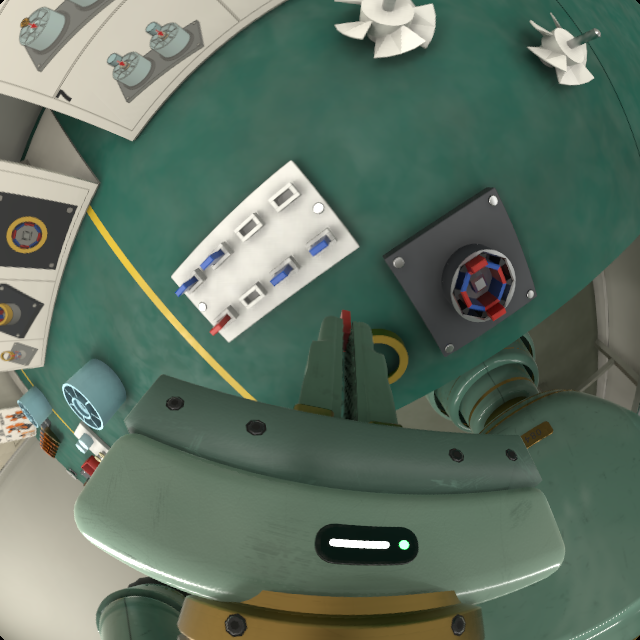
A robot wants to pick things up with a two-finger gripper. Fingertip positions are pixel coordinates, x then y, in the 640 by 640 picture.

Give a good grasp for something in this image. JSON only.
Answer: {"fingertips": [[552, 28], [595, 66]]}

